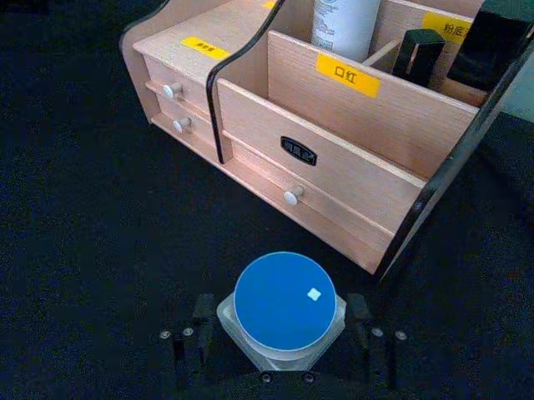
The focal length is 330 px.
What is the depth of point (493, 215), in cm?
26.2
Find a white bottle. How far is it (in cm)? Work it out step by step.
Position in the image: (344, 22)
Opposite edges: (313, 26), (373, 31)
Size in pixels = √((373 − 313)² + (31 − 26)²) = 60 px
True size ≈ 4.3 cm
Depth = focal length × true size ÷ size in pixels = 330 × 4.3 ÷ 60 = 23.6 cm
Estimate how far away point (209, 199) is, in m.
0.283
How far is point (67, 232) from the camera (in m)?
0.267
